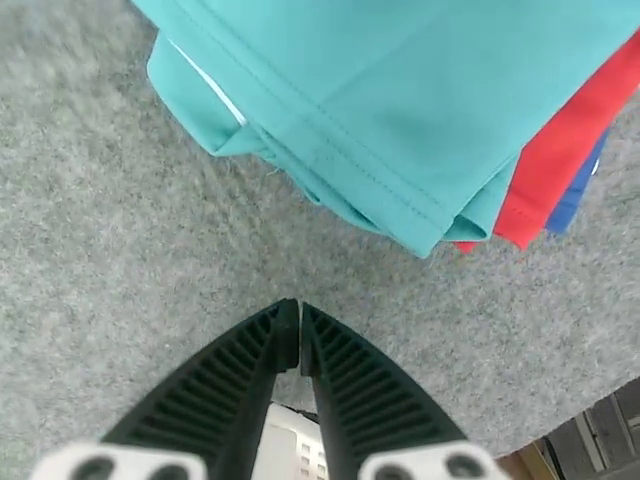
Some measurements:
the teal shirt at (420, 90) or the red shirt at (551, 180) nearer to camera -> The teal shirt
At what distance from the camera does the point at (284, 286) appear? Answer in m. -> About 0.24 m
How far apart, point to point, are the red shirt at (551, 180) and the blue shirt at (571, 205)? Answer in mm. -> About 29 mm
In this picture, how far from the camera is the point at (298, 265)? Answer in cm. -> About 24 cm
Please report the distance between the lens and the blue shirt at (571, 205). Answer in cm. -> About 19 cm
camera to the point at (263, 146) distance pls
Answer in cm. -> About 17 cm
